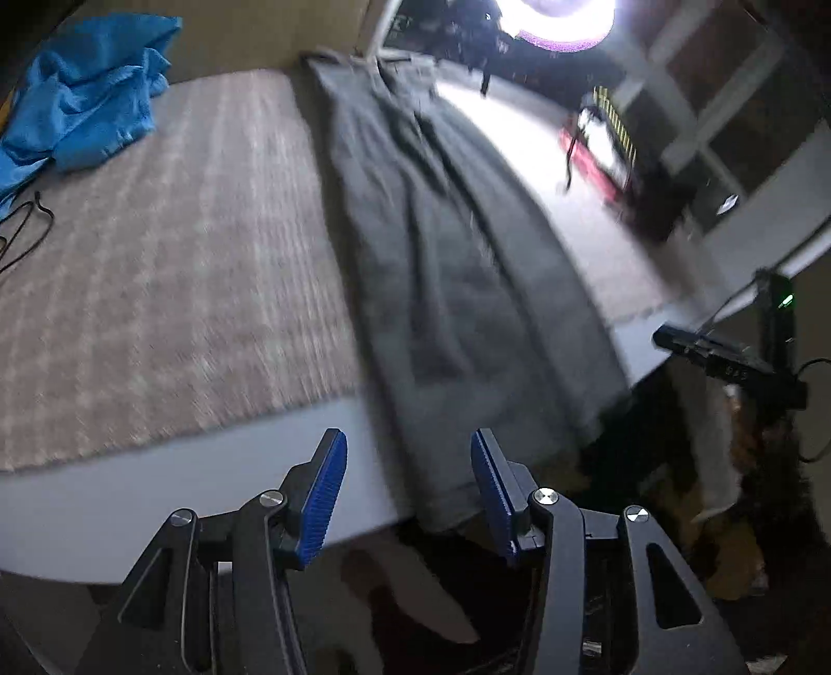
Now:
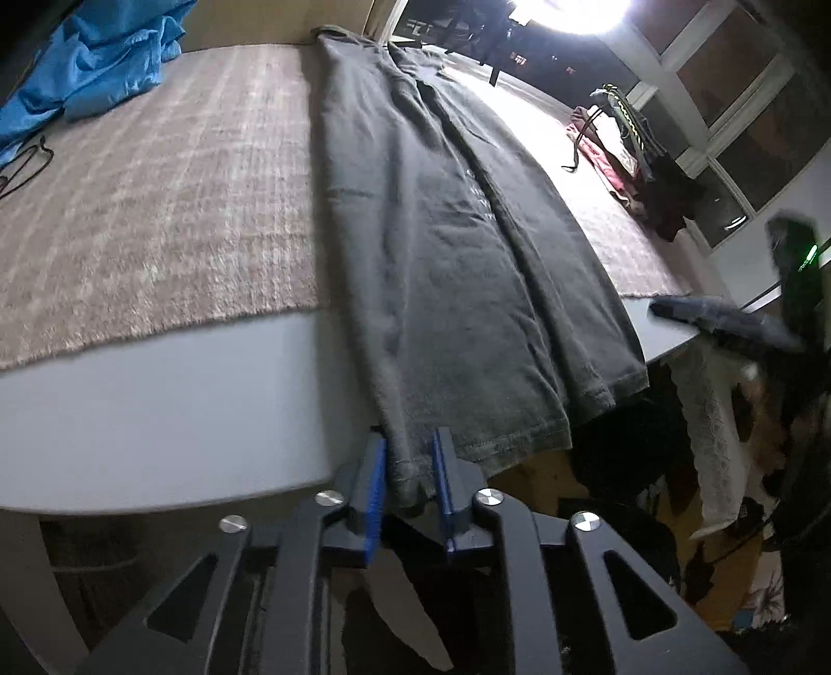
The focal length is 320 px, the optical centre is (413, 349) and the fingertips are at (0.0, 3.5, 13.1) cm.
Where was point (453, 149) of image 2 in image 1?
[457, 195]
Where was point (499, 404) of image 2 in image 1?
[515, 445]
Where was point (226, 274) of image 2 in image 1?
[276, 367]
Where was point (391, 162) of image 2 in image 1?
[407, 223]
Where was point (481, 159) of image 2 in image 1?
[484, 204]
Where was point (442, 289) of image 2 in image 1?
[460, 357]
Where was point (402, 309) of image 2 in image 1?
[430, 384]
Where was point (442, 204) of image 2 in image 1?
[454, 266]
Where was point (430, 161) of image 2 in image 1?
[438, 213]
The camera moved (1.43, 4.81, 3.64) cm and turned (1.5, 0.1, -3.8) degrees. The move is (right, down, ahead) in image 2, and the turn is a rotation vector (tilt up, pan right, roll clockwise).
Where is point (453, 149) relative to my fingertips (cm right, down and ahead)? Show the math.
In image 1: (457, 195)
Lens distortion: too large to triangulate
Depth by eye ~ 25.2 cm
Right of the camera ~ 3.7 cm
Down from the camera ~ -18.5 cm
Offset = (right, down, depth) - fingertips = (3.7, -18.5, 25.2) - (0.0, 3.5, 13.1) = (3.7, -22.0, 12.1) cm
Between the fingers? no
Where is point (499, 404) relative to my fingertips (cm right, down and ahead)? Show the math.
In image 1: (515, 445)
Lens distortion: too large to triangulate
Depth by eye ~ 16.3 cm
Right of the camera ~ 4.6 cm
Down from the camera ~ 2.9 cm
Offset = (right, down, depth) - fingertips = (4.6, 2.9, 16.3) - (0.0, 3.5, 13.1) = (4.6, -0.6, 3.2) cm
Between the fingers? no
